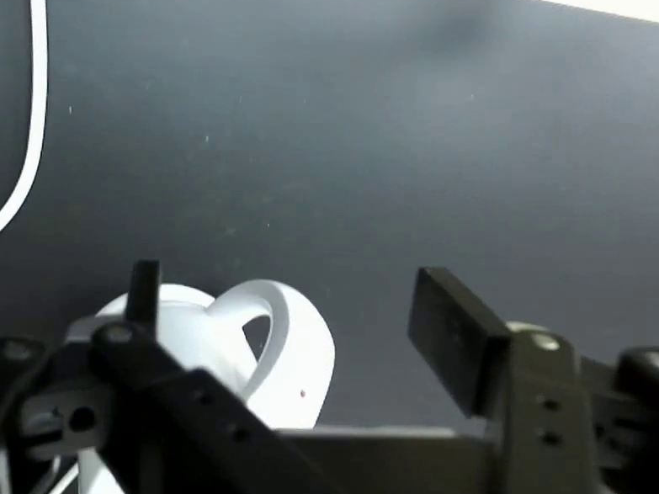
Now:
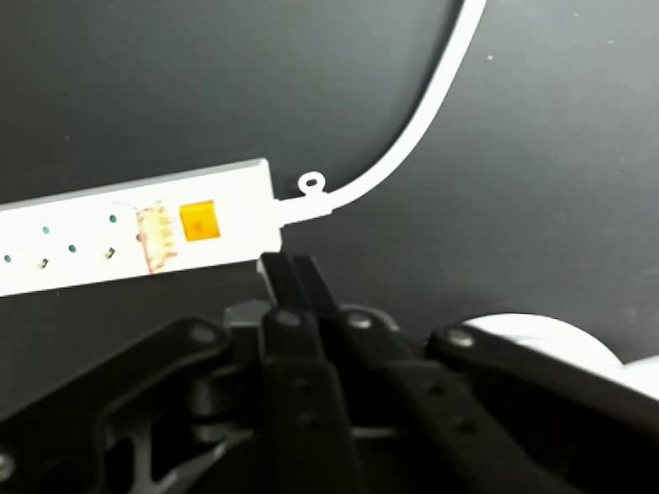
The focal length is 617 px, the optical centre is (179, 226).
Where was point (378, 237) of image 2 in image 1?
[29, 256]
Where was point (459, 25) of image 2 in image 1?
[37, 89]
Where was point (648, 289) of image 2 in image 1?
[223, 248]
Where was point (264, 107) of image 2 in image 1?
out of view
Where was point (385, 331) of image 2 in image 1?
on the gripper
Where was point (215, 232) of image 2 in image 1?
out of view
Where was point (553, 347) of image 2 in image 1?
[169, 305]
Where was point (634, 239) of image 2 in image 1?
[203, 216]
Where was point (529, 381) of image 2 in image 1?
on the gripper
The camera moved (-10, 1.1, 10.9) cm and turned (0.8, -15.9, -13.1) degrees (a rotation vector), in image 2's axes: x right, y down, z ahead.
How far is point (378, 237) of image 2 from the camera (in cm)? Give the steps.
Match in image 1: (29, 256)
Lens distortion: small
With the camera's turn undone = (29, 256) rotated by (-0.8, 15.9, 13.1) degrees = (198, 249)
Parallax in x = 198 - 378 = -180 px
Pixels from centre = 198 - 179 = 19 px
Depth = (focal length · move right - pixels from centre · move ahead) / parallax = (617 · (-10) - 19 · 10.9) / (-180) = (-6170 - 207.1) / (-180) = -6377.1 / (-180) = 35.4 cm
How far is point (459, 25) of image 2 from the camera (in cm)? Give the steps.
Match in image 1: (37, 89)
Lens distortion: small
With the camera's turn undone = (37, 89) rotated by (-0.8, 15.9, 13.1) degrees = (242, 92)
Parallax in x = 242 - 459 = -217 px
Pixels from centre = 242 - 179 = 63 px
Depth = (focal length · move right - pixels from centre · move ahead) / parallax = (617 · (-10) - 63 · 10.9) / (-217) = (-6170 - 686.7) / (-217) = -6856.7 / (-217) = 31.6 cm
